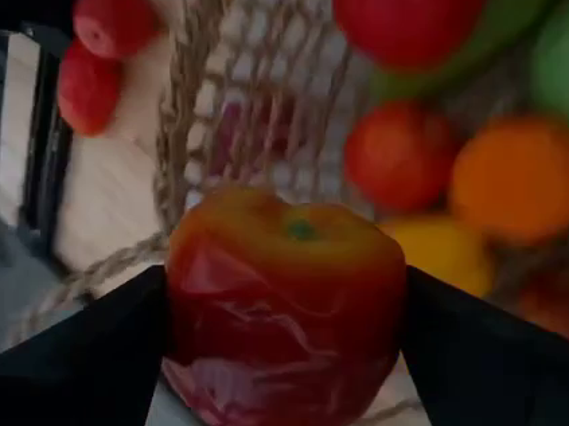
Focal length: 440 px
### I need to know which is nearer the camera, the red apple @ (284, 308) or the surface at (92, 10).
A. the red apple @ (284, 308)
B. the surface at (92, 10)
A

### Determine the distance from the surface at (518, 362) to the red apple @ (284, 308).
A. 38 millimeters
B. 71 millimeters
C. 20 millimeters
A

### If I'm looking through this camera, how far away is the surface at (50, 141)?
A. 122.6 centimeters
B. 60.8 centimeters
B

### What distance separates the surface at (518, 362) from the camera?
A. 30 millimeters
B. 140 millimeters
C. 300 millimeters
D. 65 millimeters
D

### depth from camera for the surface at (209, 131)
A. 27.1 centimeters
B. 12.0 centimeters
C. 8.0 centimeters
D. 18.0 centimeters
A

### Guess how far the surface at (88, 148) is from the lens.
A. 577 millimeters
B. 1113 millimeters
A

